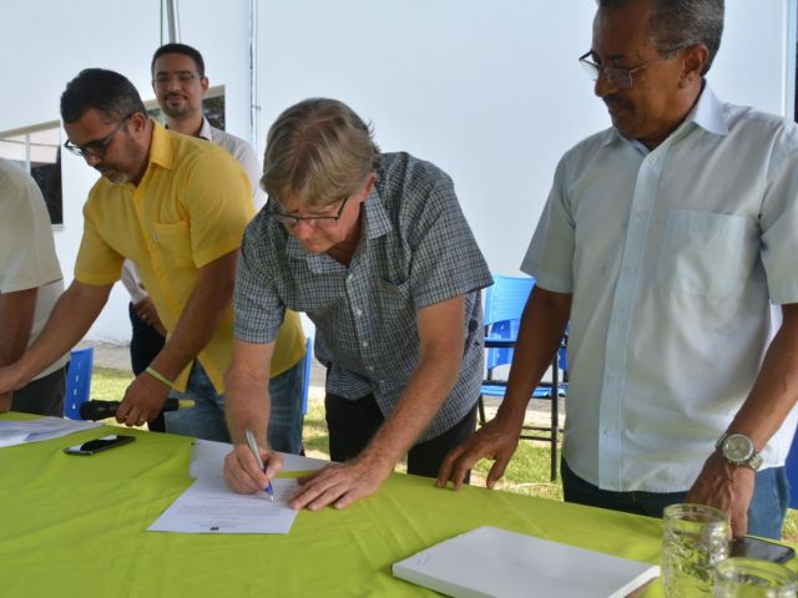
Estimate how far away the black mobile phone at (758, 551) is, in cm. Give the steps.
Edge pixels: (729, 545), (795, 554)
Real size across the view ≈ 9.4 cm
Size in the image = √((795 - 729)² + (554 - 545)²) = 67 px
Focal length ≈ 770 px
Distance = focal length · real size / size in the image = 770 · 9.4 / 67 = 108.0 cm
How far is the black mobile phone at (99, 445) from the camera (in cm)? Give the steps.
Edge pixels: (68, 454), (132, 435)
Real size across the view ≈ 15.3 cm
Size in the image = √((132 - 68)² + (454 - 435)²) = 67 px
Distance = focal length · real size / size in the image = 770 · 15.3 / 67 = 175.8 cm
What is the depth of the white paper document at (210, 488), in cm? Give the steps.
Edge pixels: (148, 526), (290, 530)
Real size across the view ≈ 24.9 cm
Size in the image = √((290 - 148)² + (530 - 526)²) = 142 px
Distance = focal length · real size / size in the image = 770 · 24.9 / 142 = 135.0 cm
